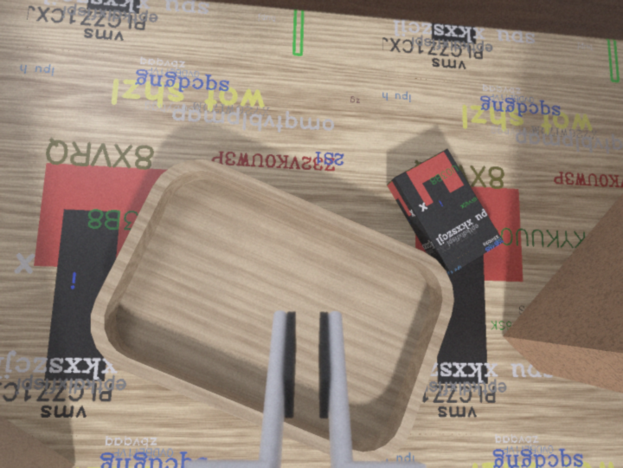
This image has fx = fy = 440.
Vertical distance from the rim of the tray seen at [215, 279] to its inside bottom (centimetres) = 1.7 centimetres
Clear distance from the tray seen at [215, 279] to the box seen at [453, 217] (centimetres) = 0.4 centimetres
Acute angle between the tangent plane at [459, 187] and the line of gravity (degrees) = 90 degrees
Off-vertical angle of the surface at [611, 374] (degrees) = 0 degrees
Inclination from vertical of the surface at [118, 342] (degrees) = 1 degree
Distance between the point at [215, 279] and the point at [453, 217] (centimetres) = 12.8 centimetres
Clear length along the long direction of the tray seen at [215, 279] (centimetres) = 14.8 centimetres
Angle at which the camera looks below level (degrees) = 79 degrees
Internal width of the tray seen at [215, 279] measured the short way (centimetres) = 9.4 centimetres
